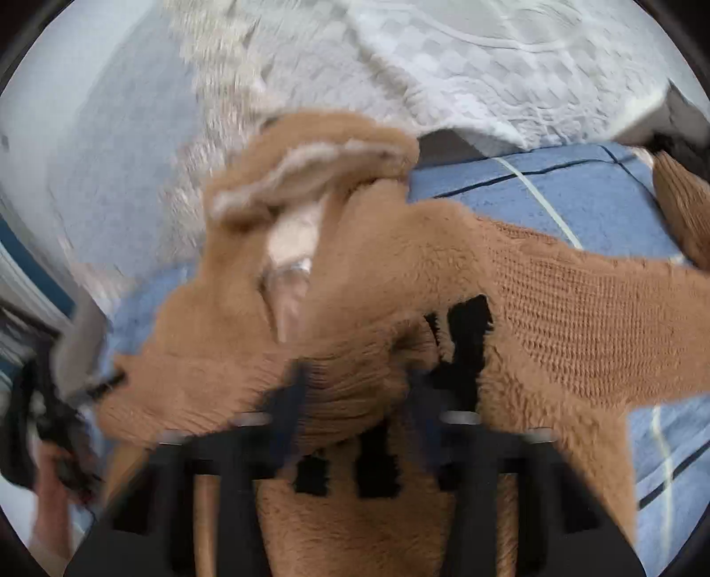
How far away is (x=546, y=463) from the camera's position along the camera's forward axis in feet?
0.174

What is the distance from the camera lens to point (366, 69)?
8.85 inches

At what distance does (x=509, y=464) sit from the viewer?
61 millimetres

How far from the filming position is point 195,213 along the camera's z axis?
1.137 feet

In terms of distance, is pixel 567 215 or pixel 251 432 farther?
pixel 567 215

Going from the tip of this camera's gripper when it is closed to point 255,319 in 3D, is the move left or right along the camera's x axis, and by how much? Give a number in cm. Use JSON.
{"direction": "left", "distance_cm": 8.3}

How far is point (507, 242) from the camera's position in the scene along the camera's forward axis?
0.163m

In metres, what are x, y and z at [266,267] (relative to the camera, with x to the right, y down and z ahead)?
(-0.083, -0.029, 0.250)

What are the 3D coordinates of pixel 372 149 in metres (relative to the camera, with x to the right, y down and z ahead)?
(0.015, -0.120, 0.199)

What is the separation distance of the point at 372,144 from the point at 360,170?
29 mm

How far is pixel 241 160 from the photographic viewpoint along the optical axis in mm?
203

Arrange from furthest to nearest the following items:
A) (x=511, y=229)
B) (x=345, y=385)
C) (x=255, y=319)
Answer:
1. (x=255, y=319)
2. (x=511, y=229)
3. (x=345, y=385)

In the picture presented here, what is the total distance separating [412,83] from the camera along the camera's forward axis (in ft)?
0.787

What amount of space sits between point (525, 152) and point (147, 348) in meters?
0.519

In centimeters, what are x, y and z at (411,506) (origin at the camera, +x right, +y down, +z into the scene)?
(2.9, 10.7, 10.9)

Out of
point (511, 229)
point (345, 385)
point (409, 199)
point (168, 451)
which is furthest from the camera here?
point (409, 199)

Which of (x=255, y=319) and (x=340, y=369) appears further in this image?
(x=255, y=319)

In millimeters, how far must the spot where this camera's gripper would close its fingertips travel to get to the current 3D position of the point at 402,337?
29

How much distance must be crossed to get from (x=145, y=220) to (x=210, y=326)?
299mm

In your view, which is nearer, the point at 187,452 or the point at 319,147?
the point at 187,452

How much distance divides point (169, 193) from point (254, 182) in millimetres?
224

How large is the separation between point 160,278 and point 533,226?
0.585 m

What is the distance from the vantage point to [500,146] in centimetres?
27.0

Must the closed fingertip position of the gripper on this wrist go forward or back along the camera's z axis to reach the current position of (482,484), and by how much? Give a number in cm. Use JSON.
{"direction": "back", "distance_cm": 7.8}

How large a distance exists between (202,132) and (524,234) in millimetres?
377

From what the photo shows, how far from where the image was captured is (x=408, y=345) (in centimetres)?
13.6

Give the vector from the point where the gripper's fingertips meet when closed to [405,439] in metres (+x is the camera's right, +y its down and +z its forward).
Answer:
(0.026, 0.038, 0.000)
